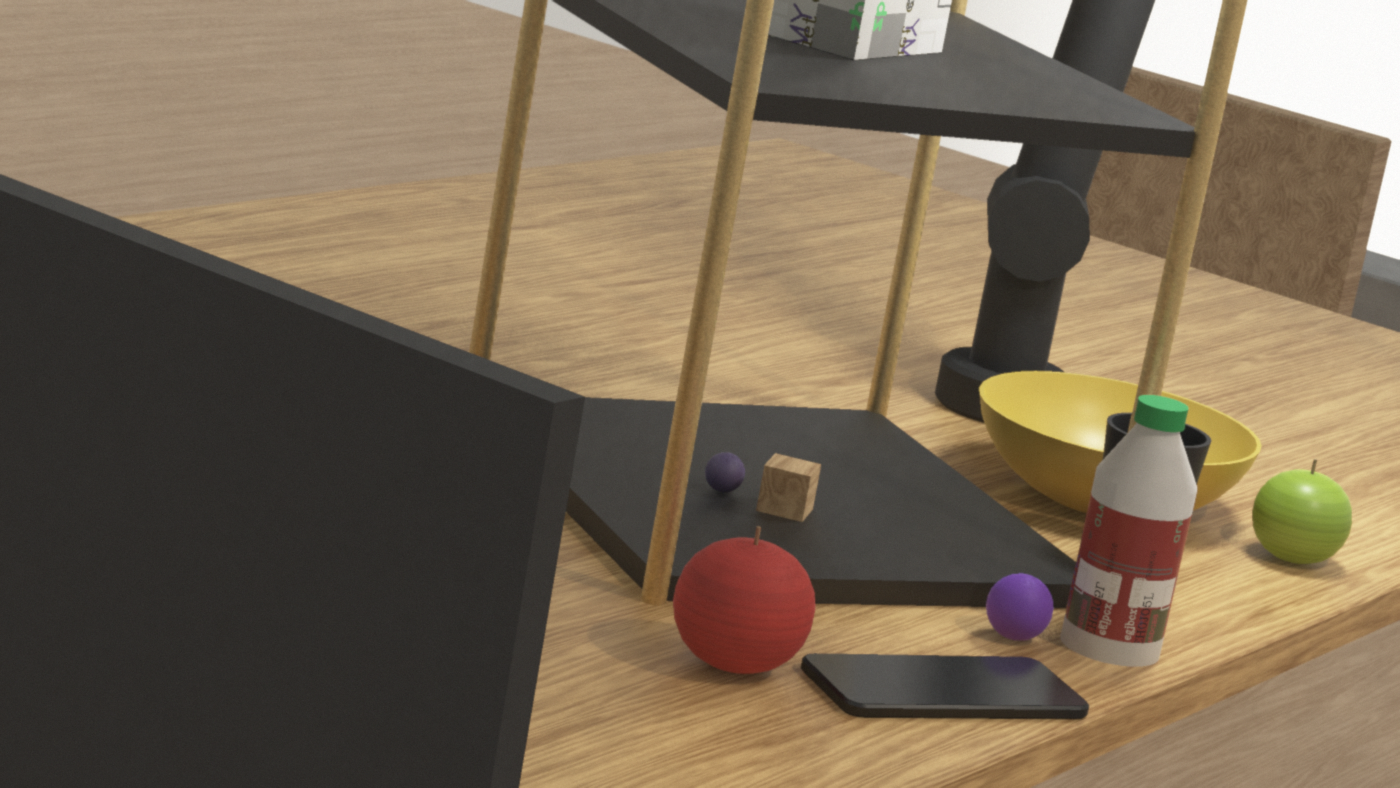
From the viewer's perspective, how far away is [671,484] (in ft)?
6.132

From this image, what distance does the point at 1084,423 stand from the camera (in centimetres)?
231.9

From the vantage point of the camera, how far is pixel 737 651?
1775 mm

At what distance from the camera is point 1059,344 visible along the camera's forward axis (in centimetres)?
264.8

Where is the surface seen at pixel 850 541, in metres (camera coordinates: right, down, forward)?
(0.093, 0.091, 2.013)

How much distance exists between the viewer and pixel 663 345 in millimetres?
2437

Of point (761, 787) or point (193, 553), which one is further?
point (761, 787)

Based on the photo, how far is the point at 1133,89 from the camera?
4.694 m

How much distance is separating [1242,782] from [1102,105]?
6.609 ft

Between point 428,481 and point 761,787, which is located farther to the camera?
point 761,787

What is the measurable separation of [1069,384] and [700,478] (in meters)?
0.359

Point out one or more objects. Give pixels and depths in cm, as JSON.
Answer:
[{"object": "ball", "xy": [1019, 607], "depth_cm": 191.7}, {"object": "bottle", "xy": [1133, 541], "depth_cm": 190.7}]

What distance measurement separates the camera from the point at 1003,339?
7.819 ft

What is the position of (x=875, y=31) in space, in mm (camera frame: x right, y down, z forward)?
(107, -220, 1978)

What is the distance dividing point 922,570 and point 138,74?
15.694 feet

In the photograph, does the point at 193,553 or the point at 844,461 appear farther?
the point at 844,461

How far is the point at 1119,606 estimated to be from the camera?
6.292 ft

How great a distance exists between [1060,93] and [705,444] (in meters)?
0.352
